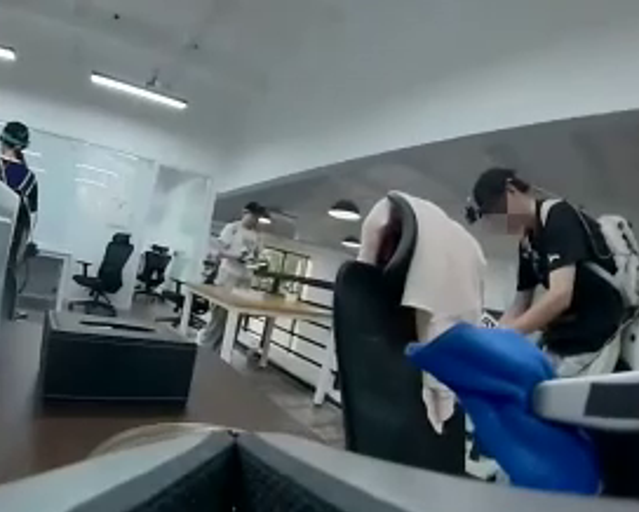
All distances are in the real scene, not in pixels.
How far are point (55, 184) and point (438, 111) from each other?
15.531 feet

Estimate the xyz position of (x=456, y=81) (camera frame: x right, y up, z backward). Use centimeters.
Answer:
(112.5, 135.8, -266.9)

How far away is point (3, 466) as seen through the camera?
20.1cm

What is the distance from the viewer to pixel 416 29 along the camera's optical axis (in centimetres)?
293.1

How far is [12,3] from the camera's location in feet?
9.101

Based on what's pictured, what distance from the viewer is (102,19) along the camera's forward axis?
3.365m

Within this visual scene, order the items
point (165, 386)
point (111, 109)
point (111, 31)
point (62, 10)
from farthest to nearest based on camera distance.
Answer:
point (111, 109) > point (111, 31) > point (62, 10) > point (165, 386)

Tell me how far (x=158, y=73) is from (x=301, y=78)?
2254mm

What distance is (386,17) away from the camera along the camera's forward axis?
3172 mm

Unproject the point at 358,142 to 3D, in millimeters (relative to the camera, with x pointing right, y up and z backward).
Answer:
(406, 1124, -3497)

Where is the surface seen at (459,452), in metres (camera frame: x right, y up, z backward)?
(0.329, -0.433, -0.747)

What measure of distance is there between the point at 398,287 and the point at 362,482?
524 millimetres

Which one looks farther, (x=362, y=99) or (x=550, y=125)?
(x=362, y=99)

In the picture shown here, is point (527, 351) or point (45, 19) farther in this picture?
point (45, 19)

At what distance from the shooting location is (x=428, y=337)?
2.093ft

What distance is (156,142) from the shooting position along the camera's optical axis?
4878 mm

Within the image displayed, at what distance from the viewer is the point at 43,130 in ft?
12.411

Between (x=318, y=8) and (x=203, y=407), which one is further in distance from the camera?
(x=318, y=8)

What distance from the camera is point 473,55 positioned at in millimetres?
2553

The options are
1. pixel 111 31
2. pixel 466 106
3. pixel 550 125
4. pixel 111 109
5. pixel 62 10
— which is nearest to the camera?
pixel 550 125

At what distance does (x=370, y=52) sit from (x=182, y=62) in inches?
106.04

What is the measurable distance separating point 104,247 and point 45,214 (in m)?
0.971

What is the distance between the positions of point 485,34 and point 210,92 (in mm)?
4066
